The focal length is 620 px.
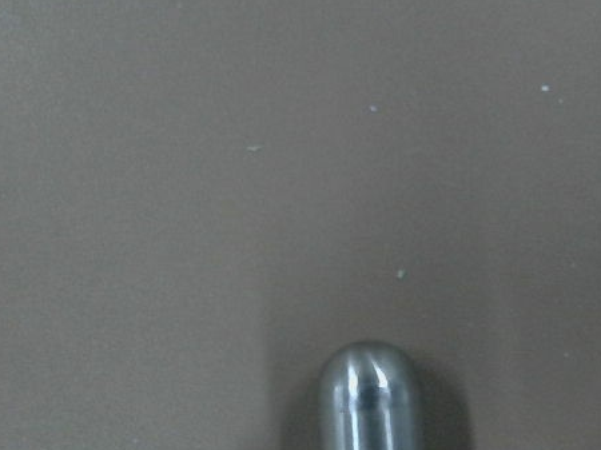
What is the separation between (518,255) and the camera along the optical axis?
151mm

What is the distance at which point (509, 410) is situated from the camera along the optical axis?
0.150m

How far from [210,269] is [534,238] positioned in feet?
0.268

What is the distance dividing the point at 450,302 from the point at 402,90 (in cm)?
5.5

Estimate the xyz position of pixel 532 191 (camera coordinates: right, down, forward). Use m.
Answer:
(0.057, -0.008, 0.151)

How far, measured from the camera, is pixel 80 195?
165 millimetres

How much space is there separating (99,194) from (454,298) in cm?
9.5

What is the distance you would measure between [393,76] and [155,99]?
6.2cm

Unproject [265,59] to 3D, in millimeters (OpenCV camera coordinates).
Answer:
(-9, -43, 161)

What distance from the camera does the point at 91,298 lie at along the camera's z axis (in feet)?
0.537

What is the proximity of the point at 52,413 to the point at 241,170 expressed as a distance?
7.9cm

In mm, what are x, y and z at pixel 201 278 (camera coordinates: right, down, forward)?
(-25, 14, 160)

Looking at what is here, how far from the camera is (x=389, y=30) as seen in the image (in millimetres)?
158

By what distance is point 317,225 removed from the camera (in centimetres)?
15.8

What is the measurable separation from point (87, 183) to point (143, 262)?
26 millimetres

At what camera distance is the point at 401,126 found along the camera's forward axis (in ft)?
0.512

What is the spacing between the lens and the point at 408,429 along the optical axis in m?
0.139

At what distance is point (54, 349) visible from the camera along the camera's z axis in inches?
6.47
